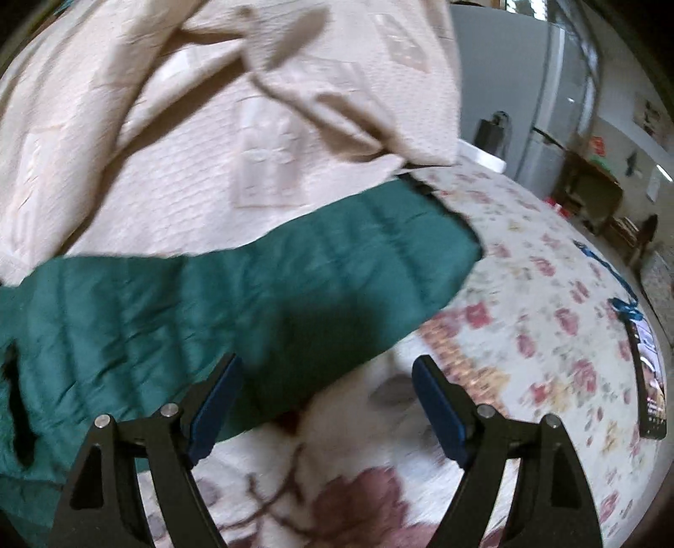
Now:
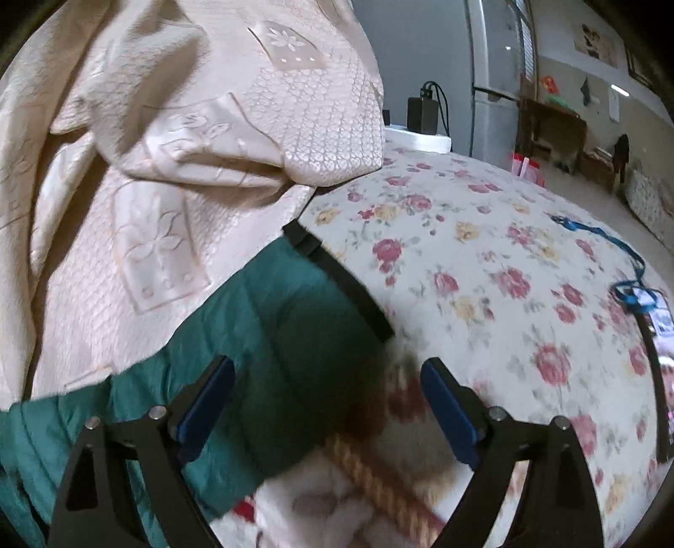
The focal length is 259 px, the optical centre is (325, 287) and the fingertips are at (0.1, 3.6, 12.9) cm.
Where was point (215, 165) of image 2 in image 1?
[341, 112]
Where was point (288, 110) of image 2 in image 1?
[396, 95]
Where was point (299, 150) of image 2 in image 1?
[404, 128]
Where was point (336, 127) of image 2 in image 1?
[429, 122]
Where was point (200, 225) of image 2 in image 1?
[307, 155]
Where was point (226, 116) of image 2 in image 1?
[351, 79]
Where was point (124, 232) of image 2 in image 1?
[245, 133]
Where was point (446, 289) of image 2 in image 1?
[501, 255]
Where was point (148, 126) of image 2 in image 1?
[286, 60]
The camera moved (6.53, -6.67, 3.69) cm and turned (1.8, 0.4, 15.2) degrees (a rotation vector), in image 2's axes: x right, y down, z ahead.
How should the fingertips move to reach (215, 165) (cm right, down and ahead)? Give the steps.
Match in image 1: (341, 112)
Lens distortion: too large to triangulate
Estimated depth ≈ 19.9 cm
Right of the camera ≈ -10.0 cm
Down from the camera ≈ -11.1 cm
From the fingertips = (right, down, depth) − fingertips = (-10.0, -11.1, 19.9) − (0.1, 3.6, 12.9) = (-10.1, -14.7, 7.0) cm
Is that point where the fingertips would close? no
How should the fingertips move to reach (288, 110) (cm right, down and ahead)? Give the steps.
Match in image 1: (396, 95)
Lens distortion: too large to triangulate
Estimated depth ≈ 23.6 cm
Right of the camera ≈ -4.1 cm
Down from the camera ≈ -19.7 cm
From the fingertips = (right, down, depth) − fingertips = (-4.1, -19.7, 23.6) − (0.1, 3.6, 12.9) = (-4.2, -23.3, 10.7) cm
Is that point where the fingertips would close? no
